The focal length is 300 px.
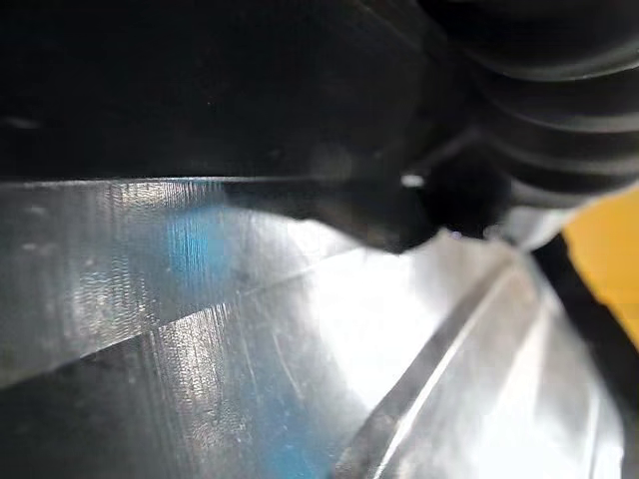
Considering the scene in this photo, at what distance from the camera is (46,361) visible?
0.149 feet

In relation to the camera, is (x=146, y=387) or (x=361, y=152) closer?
(x=146, y=387)

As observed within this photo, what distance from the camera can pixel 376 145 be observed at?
0.264ft

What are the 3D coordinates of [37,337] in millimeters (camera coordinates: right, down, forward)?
(-45, 14, 46)

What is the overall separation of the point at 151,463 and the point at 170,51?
74 millimetres

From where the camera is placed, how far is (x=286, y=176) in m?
0.075

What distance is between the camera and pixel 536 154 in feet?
0.246

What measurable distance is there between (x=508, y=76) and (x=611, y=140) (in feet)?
0.087

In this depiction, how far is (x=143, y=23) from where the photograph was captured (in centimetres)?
4.1

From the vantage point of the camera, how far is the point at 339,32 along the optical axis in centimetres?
4.9

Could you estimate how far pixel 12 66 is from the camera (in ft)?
0.140

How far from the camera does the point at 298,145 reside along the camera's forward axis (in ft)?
0.225

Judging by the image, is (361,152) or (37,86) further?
(361,152)

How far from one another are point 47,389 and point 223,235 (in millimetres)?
38

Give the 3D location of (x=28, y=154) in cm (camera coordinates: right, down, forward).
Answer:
(-4.7, -1.5, 4.7)

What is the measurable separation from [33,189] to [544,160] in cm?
10.4

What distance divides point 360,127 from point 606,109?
0.045 m

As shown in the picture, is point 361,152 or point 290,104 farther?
point 361,152

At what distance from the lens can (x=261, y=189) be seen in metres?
0.073

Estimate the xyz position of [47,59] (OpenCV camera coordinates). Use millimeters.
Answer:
(-56, -37, 60)

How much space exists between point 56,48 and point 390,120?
0.070 meters
